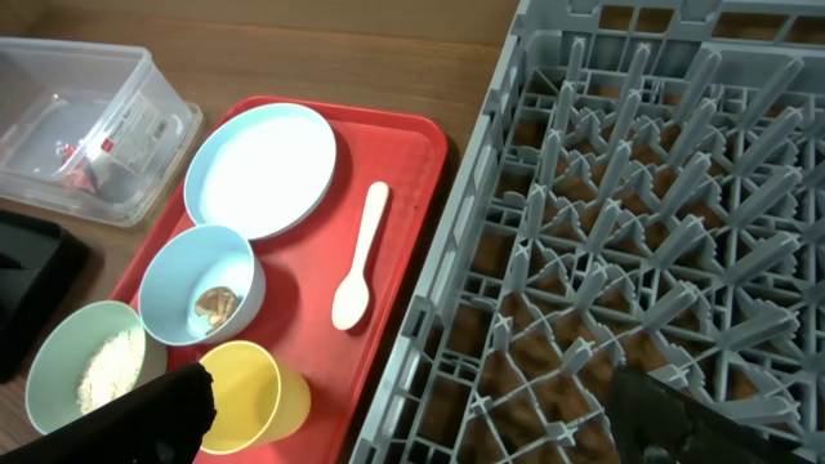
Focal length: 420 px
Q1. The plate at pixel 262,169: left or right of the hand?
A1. Left, I think.

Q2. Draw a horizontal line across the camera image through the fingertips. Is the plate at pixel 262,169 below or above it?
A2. The plate at pixel 262,169 appears above the fingertips in the camera image.

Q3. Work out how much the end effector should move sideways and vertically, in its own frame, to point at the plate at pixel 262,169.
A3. Move the gripper 173 mm left and 66 mm down.

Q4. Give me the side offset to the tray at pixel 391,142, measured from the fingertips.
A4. For the tray at pixel 391,142: 22 mm left.

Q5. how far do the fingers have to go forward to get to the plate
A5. Around 400 mm to go.

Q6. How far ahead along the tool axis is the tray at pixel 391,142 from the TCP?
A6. About 397 mm, forward only.

